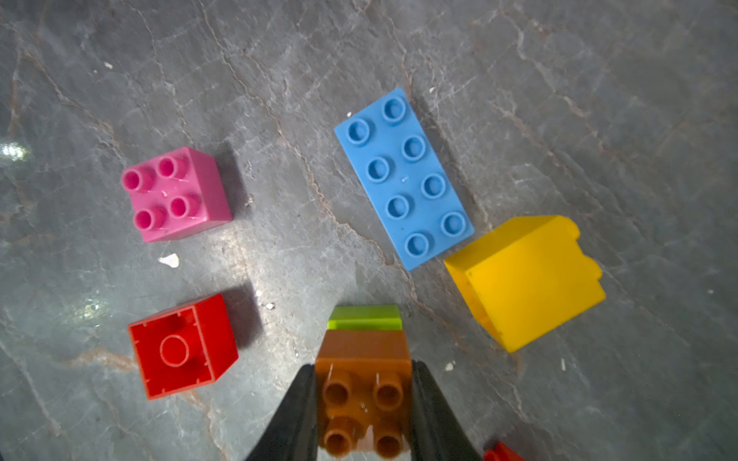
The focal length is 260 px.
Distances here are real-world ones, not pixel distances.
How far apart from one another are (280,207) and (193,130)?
0.188ft

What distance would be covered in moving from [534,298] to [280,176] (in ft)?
0.39

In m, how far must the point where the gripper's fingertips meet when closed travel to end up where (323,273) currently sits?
0.05

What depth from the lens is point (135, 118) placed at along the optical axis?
5.17 inches

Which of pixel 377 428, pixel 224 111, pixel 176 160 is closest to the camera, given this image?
pixel 377 428

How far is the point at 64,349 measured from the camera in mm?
138

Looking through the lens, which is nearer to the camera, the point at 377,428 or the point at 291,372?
the point at 377,428

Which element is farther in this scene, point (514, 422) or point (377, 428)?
point (514, 422)

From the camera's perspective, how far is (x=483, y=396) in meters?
0.12

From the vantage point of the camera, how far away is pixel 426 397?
0.244ft

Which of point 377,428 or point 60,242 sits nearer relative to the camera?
point 377,428

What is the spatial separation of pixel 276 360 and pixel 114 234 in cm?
10.5

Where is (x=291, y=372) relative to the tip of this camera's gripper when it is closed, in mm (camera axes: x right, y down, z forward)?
(-36, 17, 36)

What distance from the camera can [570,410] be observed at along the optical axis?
123 millimetres

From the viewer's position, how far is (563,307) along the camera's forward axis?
9.2cm

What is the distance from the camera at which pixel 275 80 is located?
0.13 m

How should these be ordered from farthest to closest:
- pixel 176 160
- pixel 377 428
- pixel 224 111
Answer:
pixel 224 111
pixel 176 160
pixel 377 428

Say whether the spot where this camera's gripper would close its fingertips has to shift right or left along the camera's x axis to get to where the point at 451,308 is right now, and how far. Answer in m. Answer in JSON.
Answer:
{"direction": "right", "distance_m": 0.043}

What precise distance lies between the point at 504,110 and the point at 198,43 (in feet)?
0.50

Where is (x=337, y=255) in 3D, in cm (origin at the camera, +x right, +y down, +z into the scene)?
(-1.2, 1.2, 12.7)

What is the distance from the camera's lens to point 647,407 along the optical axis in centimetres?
12.1

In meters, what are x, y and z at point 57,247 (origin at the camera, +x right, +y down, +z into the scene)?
(-0.161, 0.009, 0.136)

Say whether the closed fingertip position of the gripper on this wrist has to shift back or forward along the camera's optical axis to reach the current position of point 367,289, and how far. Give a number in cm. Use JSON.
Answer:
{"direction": "forward", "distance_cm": 3.2}

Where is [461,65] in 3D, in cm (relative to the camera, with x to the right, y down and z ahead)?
(4.7, -7.2, 12.1)

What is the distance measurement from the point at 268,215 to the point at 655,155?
0.18 m

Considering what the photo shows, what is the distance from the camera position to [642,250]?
0.12 m

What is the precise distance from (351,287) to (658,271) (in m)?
0.14
